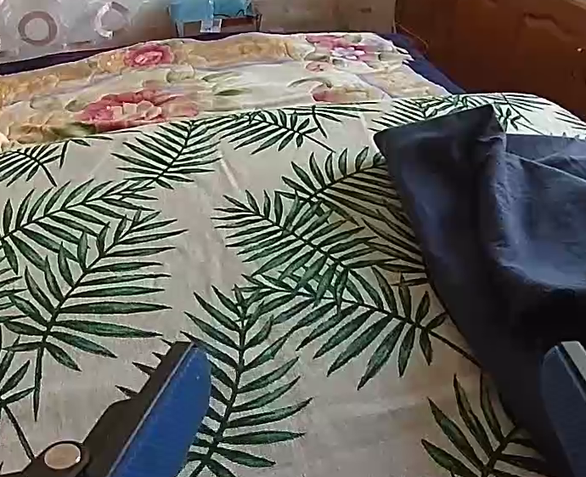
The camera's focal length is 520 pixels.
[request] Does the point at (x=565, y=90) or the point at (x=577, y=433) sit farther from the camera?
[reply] point at (x=565, y=90)
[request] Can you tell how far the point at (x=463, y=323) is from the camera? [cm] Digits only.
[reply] 25.0
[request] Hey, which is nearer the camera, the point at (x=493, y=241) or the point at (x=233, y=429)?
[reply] point at (x=233, y=429)
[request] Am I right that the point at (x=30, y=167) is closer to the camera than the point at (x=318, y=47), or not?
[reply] yes
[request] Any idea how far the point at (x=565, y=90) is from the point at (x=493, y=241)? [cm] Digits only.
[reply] 146.7
